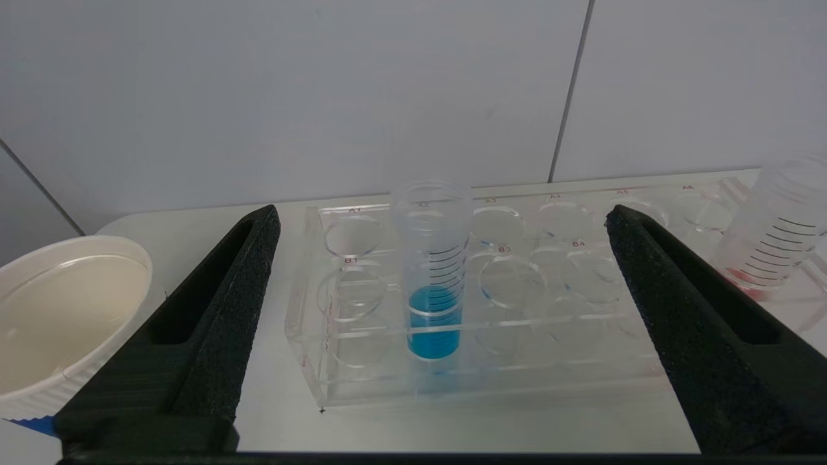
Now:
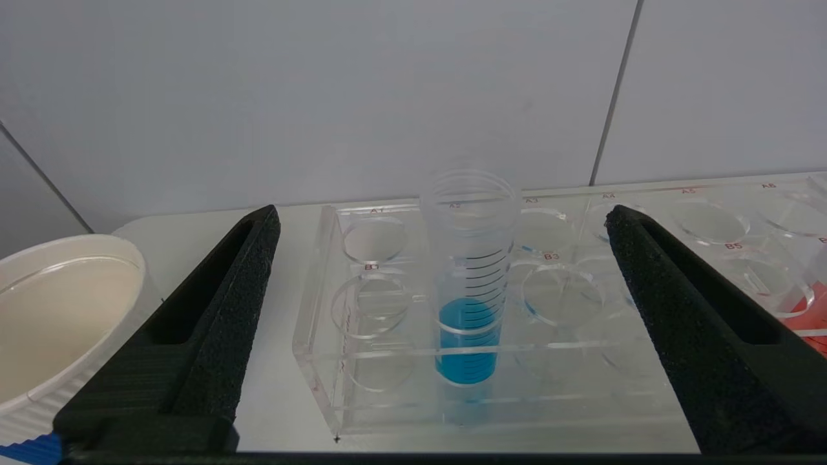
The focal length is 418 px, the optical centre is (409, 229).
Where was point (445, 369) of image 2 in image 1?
[415, 346]
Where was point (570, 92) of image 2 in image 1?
[525, 101]
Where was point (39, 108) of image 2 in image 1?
[32, 114]
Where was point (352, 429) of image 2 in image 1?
[335, 401]
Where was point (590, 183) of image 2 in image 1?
[549, 180]
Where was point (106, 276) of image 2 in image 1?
[113, 272]
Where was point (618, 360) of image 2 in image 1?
[562, 335]
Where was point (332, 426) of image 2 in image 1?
[318, 399]
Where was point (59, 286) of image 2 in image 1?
[71, 281]
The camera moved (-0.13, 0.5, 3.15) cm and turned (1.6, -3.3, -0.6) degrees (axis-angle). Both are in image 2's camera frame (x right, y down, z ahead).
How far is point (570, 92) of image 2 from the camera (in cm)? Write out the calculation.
In image 1: (525, 101)
Lens distortion: small
Corrected for the turn = (525, 101) rotated by (-1.6, 3.3, 0.6) degrees = (552, 113)
Disparity in y = 113 - 92 = 21 px
Pixels from centre = 113 - 229 = -116 px
Depth = (focal length × move down - pixels from centre × move ahead) / disparity = (418 × 0.5 - (-116) × 3.15) / 21 = (209 - (-365.4)) / 21 = 574.4 / 21 = 27.4 cm
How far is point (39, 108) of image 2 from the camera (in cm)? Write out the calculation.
In image 1: (32, 114)
Lens distortion: small
Corrected for the turn = (32, 114) rotated by (-1.6, 3.3, 0.6) degrees = (77, 128)
Disparity in x = 77 - 39 = 38 px
Pixels from centre = 77 - 409 = -332 px
Depth = (focal length × move right - pixels from centre × move ahead) / disparity = (418 × (-0.13) - (-332) × 3.15) / 38 = (-54.34 - (-1045.8)) / 38 = 991.46 / 38 = 26.1 cm
